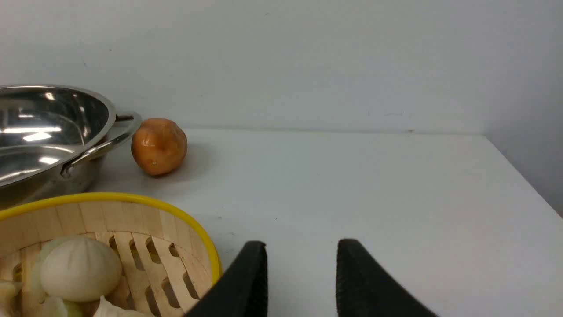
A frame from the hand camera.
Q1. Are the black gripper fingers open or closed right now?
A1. The gripper is open, with a clear gap between its two fingers.

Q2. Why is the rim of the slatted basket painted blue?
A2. It isn't blue; the rim is yellow.

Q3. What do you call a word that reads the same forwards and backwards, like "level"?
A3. A word that reads the same in both directions is called a palindrome.

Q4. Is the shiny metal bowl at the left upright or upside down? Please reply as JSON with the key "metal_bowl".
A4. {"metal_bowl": "upright"}

Q5. In terms of distance from the camera, does the spot at x=107, y=62 exceed the spot seen at x=131, y=220? Yes or no?
A5. Yes.

